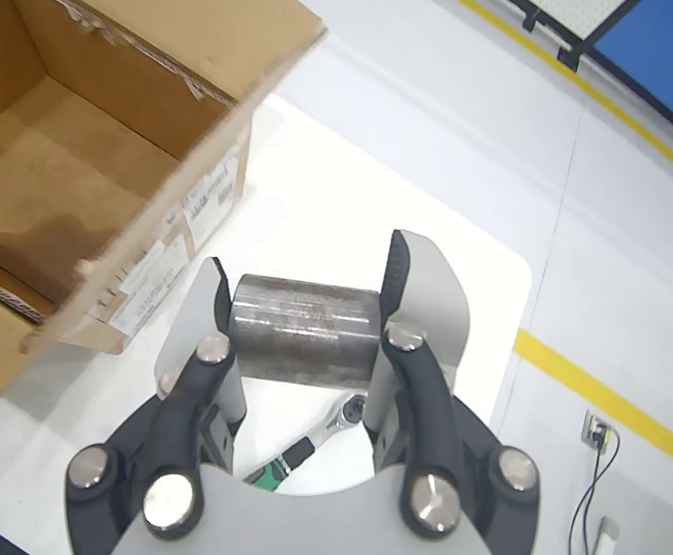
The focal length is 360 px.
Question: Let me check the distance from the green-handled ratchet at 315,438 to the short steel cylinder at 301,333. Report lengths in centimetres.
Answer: Just about 33.0cm.

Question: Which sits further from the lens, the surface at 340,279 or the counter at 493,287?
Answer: The counter at 493,287 sits farther back.

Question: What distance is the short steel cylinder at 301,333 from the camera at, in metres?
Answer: Depth: 0.111m.

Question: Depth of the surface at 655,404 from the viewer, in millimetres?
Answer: Close to 1373mm.

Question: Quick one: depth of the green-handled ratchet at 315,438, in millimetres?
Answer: I'd say 402mm.

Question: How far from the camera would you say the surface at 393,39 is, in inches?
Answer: 59.9in, roughly.

